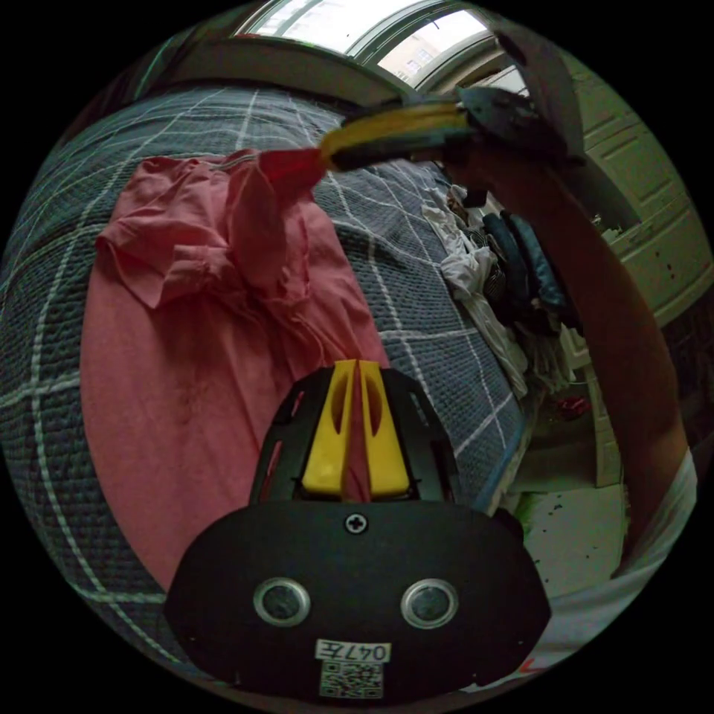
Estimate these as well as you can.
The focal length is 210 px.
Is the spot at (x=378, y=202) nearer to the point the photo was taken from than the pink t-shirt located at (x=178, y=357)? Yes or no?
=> no
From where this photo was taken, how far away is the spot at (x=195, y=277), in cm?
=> ~9.7 cm
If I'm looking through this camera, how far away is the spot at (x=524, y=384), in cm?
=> ~40.3 cm
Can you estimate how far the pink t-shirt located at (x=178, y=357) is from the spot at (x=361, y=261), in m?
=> ~0.222 m
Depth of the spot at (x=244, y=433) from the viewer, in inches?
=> ~4.3 in
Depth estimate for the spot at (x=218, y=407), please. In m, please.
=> ~0.106 m
